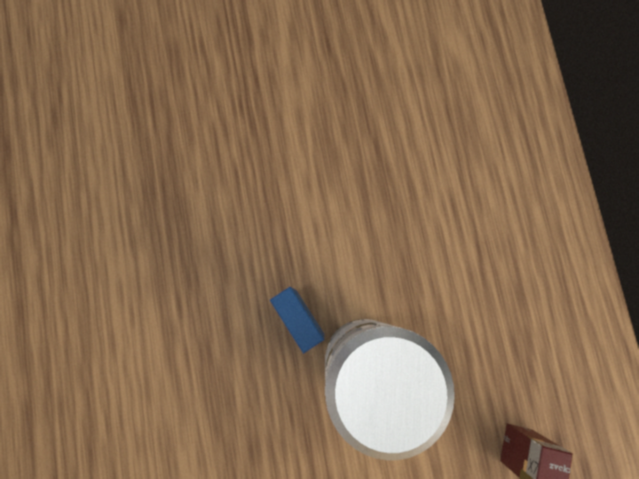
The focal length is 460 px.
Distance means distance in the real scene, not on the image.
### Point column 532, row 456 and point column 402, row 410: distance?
About 135mm

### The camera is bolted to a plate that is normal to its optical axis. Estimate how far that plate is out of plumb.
About 82 degrees

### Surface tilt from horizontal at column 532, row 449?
About 90 degrees

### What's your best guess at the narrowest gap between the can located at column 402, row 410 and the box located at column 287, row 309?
About 5mm

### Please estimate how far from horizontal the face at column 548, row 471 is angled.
About 0 degrees

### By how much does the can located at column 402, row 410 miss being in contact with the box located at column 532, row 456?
About 77mm

